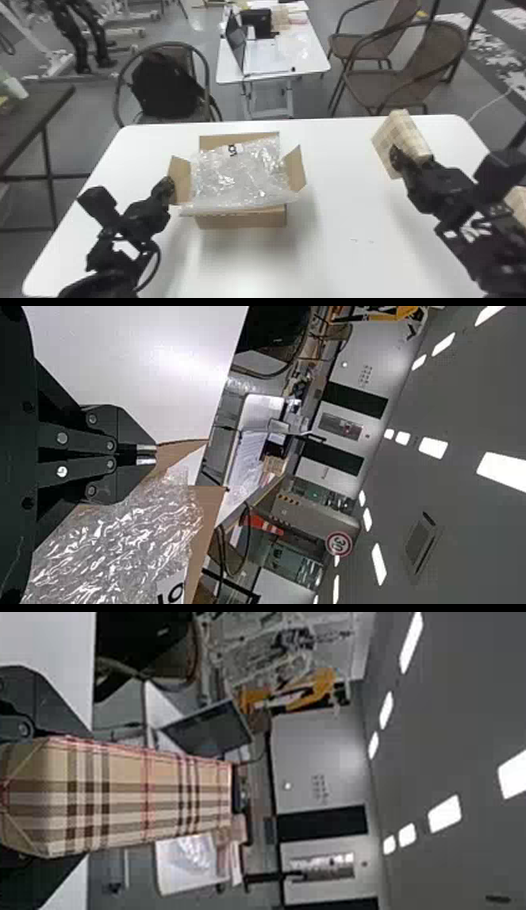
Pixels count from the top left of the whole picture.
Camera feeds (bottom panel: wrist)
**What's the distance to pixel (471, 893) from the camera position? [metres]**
4.41

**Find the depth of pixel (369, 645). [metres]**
8.51

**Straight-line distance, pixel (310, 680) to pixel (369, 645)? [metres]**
2.83

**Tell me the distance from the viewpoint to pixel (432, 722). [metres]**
5.31

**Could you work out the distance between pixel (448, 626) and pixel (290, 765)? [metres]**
5.89

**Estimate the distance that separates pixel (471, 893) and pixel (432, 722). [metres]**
2.12

